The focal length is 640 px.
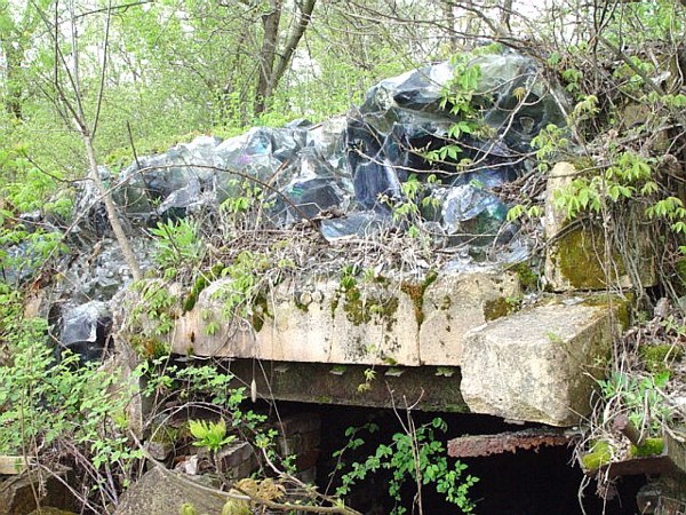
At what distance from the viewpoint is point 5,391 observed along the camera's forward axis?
13.1ft

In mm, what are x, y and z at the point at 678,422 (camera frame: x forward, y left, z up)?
(2221, -1163, -572)

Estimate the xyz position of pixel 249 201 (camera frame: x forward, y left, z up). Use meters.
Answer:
(4.19, 0.61, 0.36)

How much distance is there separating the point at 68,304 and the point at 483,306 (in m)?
3.56

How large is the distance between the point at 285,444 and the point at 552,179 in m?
2.48

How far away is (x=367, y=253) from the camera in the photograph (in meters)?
3.44

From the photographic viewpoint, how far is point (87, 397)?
158 inches

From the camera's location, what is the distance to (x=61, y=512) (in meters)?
3.93

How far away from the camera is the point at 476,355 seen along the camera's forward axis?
2490 mm

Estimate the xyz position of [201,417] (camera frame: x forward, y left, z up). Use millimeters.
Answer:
(4188, 923, -1042)

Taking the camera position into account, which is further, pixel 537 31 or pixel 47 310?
pixel 47 310

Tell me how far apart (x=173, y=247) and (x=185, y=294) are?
38 cm

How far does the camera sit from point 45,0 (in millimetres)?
5004

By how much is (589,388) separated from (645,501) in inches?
24.8

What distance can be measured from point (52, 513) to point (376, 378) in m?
2.19

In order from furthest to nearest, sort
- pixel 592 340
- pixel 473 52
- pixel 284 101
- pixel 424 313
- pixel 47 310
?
pixel 284 101, pixel 47 310, pixel 473 52, pixel 424 313, pixel 592 340

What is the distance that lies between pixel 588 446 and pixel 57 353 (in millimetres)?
3890

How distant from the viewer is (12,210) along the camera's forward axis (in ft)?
20.0

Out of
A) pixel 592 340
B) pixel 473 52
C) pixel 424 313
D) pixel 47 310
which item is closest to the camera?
pixel 592 340

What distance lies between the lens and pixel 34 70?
5.53 metres

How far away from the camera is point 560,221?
112 inches

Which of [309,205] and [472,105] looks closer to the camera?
[472,105]

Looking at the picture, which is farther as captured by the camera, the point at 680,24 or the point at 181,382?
the point at 181,382
